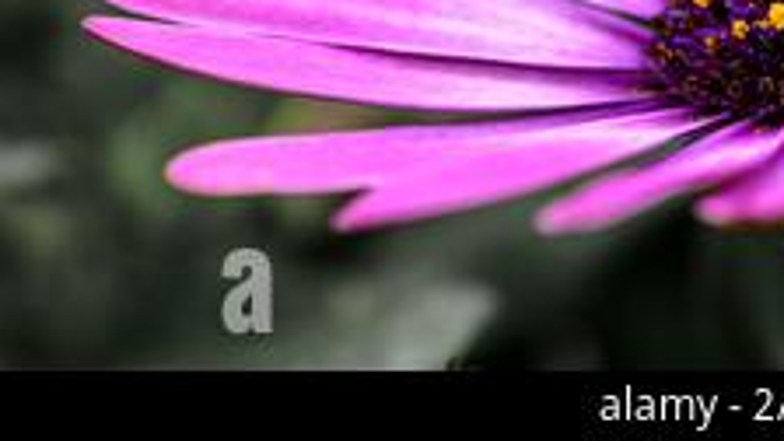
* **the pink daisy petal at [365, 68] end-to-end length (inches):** 0.9
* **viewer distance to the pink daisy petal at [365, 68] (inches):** 6.0
